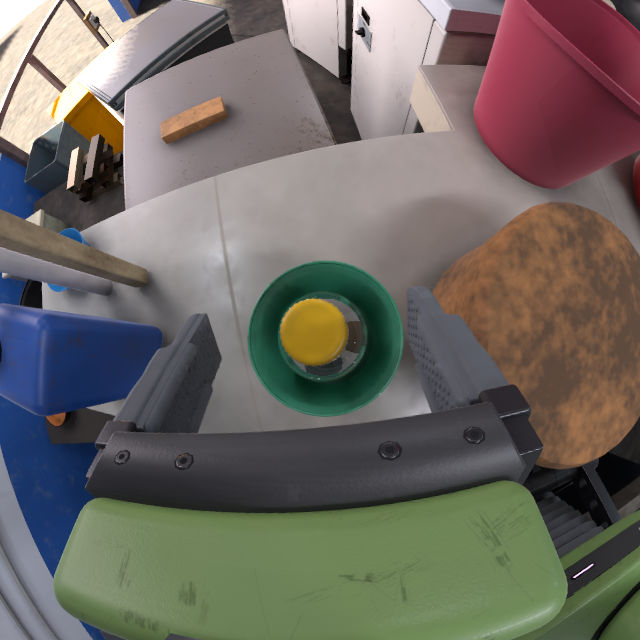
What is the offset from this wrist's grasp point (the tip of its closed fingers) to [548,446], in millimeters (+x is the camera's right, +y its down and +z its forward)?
(179, 93, 34)

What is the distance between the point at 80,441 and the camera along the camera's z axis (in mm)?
701

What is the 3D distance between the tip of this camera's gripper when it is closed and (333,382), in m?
0.22

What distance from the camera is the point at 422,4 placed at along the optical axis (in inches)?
13.91

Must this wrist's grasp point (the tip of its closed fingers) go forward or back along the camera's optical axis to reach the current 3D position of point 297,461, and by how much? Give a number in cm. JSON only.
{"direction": "back", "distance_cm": 9.5}

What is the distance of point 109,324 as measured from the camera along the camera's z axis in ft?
0.87

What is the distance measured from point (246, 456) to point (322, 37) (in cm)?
157.6

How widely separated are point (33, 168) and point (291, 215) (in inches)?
44.89

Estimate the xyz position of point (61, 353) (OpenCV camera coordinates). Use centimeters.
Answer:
(-20.6, 2.7, 19.7)

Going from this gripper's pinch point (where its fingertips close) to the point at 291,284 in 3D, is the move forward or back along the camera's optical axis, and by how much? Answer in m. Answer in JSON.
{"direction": "forward", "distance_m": 0.136}

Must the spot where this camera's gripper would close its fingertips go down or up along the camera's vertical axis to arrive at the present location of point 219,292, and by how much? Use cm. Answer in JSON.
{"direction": "up", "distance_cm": 3.6}

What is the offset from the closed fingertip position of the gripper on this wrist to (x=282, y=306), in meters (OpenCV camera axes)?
(-0.032, -0.016, 0.166)

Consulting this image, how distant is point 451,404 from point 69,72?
3114mm

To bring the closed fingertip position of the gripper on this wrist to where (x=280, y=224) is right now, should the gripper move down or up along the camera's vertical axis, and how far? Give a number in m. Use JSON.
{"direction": "up", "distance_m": 0.118}

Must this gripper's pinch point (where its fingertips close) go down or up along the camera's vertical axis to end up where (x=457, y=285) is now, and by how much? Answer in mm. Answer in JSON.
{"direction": "up", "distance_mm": 33}

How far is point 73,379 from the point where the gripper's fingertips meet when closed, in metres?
0.21

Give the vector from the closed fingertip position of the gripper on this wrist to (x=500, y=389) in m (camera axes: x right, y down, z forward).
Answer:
(0.055, 0.016, -0.076)

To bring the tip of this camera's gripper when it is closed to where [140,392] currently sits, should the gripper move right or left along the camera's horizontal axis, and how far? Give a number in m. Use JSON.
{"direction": "left", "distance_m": 0.057}

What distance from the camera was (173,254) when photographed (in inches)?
15.05

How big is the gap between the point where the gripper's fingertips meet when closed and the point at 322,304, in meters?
0.01
